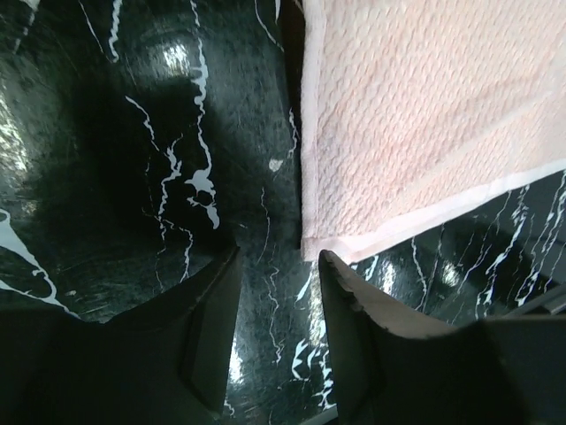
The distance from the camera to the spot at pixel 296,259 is 17.1 centimeters.
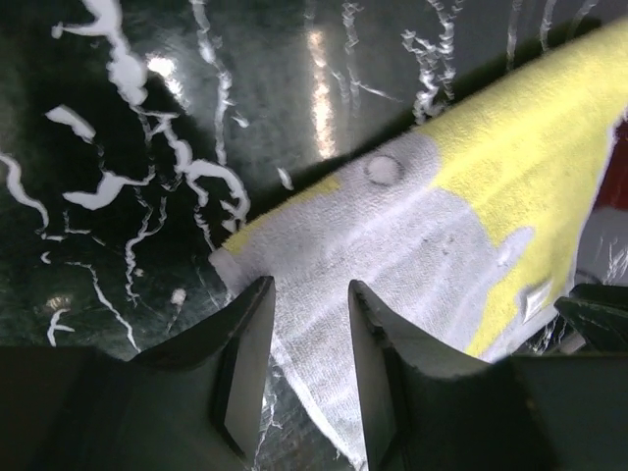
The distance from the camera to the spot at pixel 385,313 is 10.3 centimeters.
